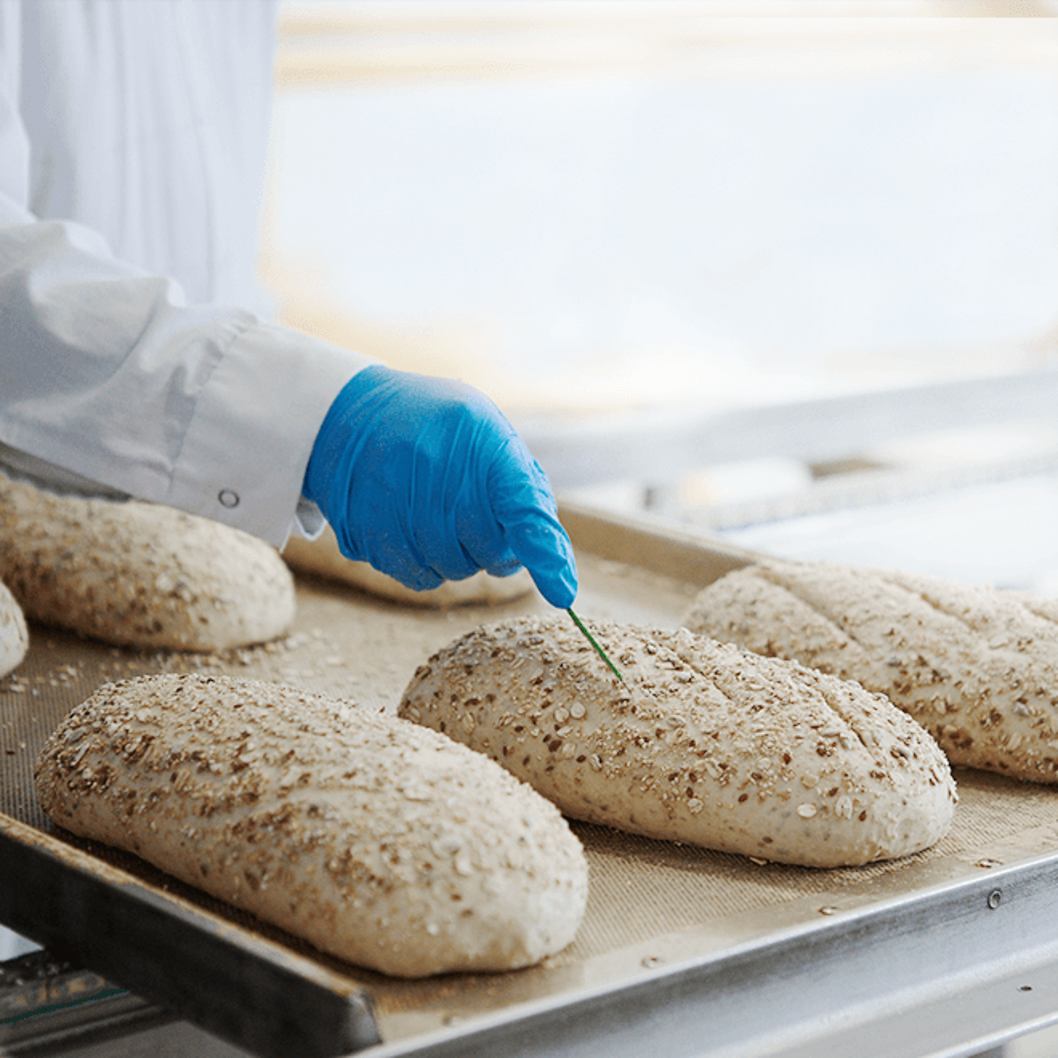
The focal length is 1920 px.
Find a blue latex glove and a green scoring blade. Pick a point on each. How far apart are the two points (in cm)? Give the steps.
Blue latex glove: at (435, 484), depth ≈ 83.9 cm
Green scoring blade: at (595, 645), depth ≈ 86.0 cm
Gap across the image ≈ 10.0 cm
Depth gap = 86.0 - 83.9 = 2.1 cm
Total distance = √(gap across the image² + depth gap²) = √(10.0² + 2.1²) = 10.2 cm
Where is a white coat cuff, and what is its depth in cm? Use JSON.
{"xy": [260, 432], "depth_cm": 87.4}
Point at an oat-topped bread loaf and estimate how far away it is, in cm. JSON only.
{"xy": [693, 743], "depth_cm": 82.0}
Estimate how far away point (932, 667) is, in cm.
92.1
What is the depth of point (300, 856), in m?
0.724
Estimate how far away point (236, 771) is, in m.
0.767
